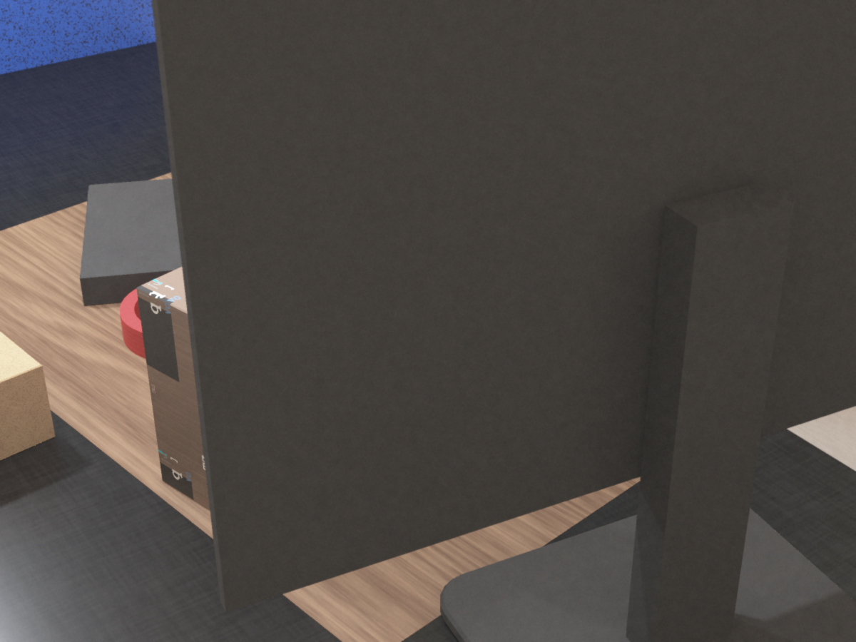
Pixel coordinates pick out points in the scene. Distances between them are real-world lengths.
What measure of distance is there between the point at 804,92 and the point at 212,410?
312 mm

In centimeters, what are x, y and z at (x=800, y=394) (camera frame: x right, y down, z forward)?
(20.4, 4.0, 72.8)

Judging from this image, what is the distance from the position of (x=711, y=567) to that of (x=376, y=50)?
0.358 metres

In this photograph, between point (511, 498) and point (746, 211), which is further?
point (511, 498)

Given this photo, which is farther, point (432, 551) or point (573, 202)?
point (432, 551)

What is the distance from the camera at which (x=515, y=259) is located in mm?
594

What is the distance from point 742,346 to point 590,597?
8.25 inches

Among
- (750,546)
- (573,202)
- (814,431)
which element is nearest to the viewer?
(573,202)

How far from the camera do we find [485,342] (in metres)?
0.609

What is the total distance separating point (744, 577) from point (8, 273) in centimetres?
68.8

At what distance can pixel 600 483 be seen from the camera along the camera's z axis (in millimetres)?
688

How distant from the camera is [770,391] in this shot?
0.716 metres

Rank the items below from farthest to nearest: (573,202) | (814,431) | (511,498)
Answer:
(814,431), (511,498), (573,202)

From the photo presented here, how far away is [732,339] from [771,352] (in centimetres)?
3.0

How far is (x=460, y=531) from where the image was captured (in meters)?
0.658

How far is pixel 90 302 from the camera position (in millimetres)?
1103

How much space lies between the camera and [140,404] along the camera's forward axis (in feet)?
3.209

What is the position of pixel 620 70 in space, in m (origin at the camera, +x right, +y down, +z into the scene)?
(0.083, -0.108, 0.573)

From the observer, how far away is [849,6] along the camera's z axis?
614 mm

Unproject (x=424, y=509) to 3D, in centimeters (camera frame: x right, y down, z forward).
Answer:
(-0.2, 9.1, 64.0)

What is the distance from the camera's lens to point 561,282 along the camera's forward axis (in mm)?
613

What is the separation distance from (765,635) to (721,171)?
0.935 feet
